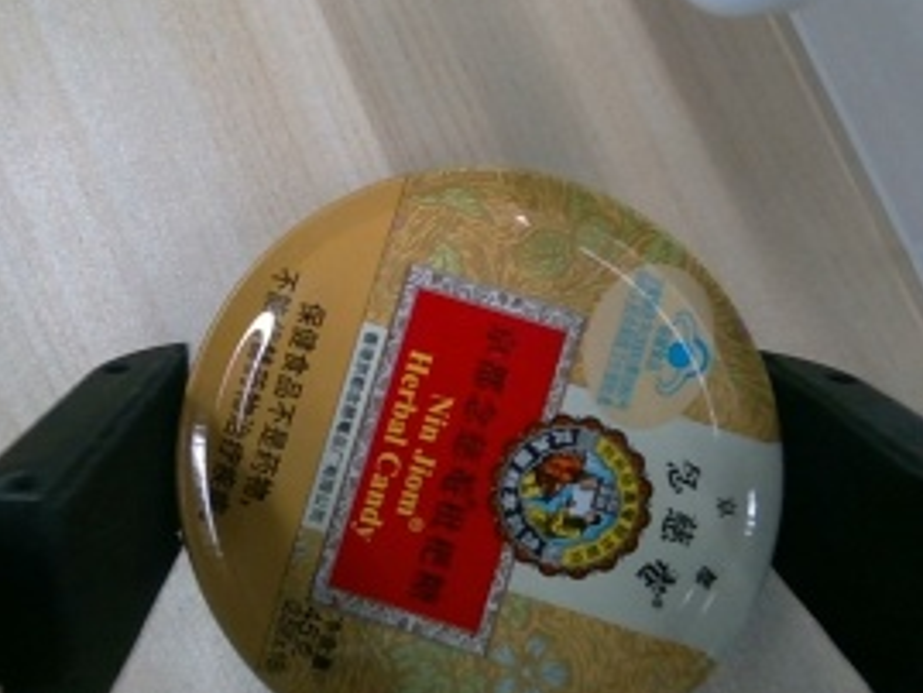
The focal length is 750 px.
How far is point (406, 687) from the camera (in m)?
0.08
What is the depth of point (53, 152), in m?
0.11
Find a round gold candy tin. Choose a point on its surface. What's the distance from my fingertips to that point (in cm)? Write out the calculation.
Where the fingertips would meet: pixel (448, 389), depth: about 11.2 cm
Round gold candy tin: pixel (478, 461), depth: about 7.4 cm
Ahead = object depth - fingertip depth = 7.4 - 11.2 = -3.8 cm
Right of the fingertips: about 0.0 cm
Down from the fingertips: about 0.4 cm
Distance = sqrt(ahead^2 + right^2 + down^2) = sqrt((-3.8)^2 + 0.0^2 + 0.4^2) = 3.8 cm
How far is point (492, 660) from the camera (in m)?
0.07
